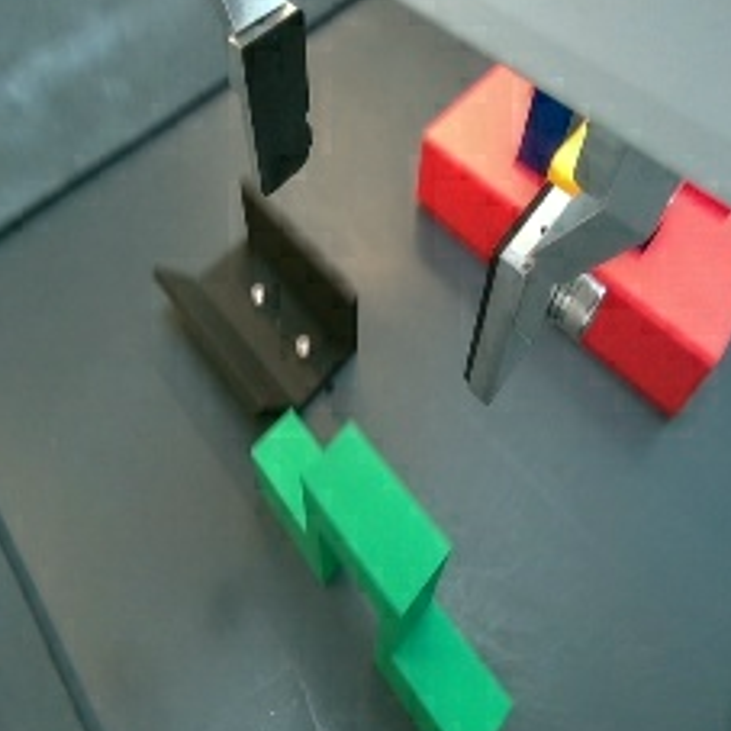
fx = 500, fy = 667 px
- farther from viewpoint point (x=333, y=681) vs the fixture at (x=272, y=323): fixture at (x=272, y=323)
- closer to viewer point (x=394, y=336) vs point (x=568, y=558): point (x=568, y=558)
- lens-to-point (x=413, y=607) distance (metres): 0.208
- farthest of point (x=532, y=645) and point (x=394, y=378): point (x=394, y=378)
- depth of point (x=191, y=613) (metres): 0.285
